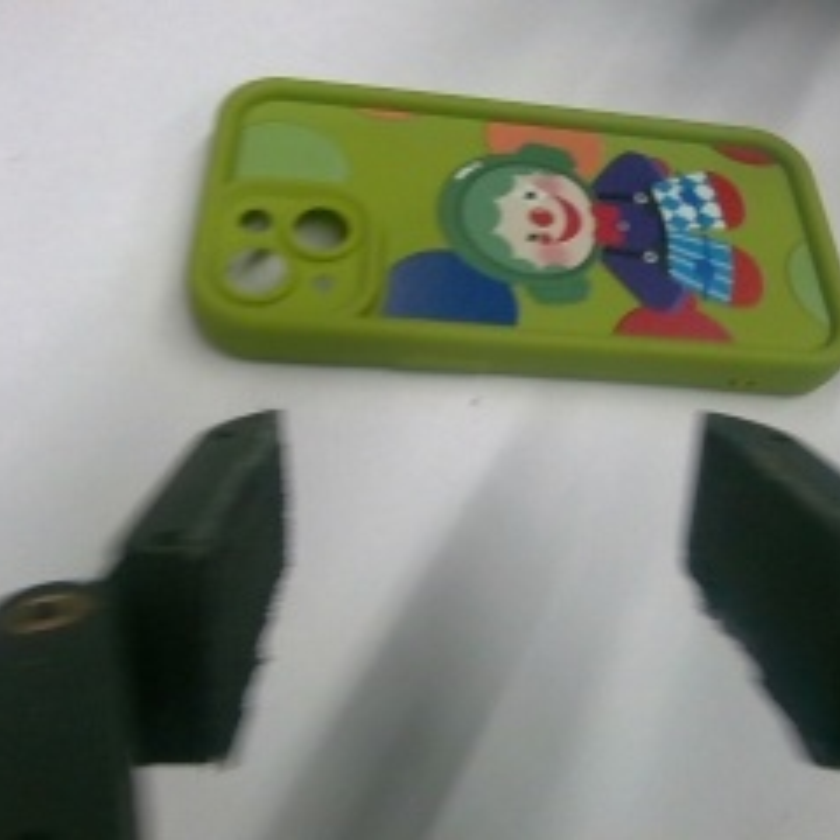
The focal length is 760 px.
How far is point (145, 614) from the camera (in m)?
0.068
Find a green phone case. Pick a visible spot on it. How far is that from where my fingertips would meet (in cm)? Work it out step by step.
Where the fingertips would meet: pixel (488, 470), depth ≈ 11.4 cm
Green phone case: pixel (442, 232), depth ≈ 17.5 cm
Forward = object depth − fingertip depth = 17.5 − 11.4 = 6.1 cm
Right of the fingertips ≈ -0.5 cm
Down from the fingertips ≈ -5.1 cm
Distance = √(forward² + right² + down²) = √(6.1² + (-0.5)² + (-5.1)²) = 8.0 cm
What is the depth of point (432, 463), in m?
0.159
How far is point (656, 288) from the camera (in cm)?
17.5
